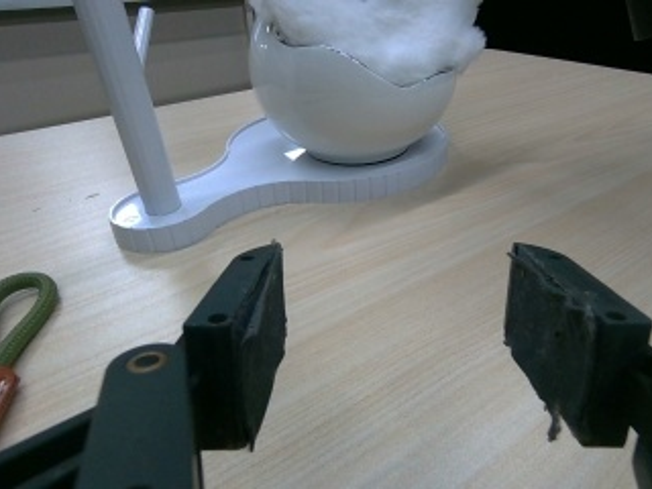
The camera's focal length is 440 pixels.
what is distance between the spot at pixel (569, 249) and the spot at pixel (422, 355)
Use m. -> approx. 0.110 m
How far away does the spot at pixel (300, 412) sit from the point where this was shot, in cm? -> approx. 15.4 cm
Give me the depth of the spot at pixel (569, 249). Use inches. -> approx. 8.7 in
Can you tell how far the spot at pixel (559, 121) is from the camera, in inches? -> approx. 15.2 in
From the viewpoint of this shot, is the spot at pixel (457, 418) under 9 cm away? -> nope
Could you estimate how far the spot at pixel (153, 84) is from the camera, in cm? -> approx. 139.2 cm
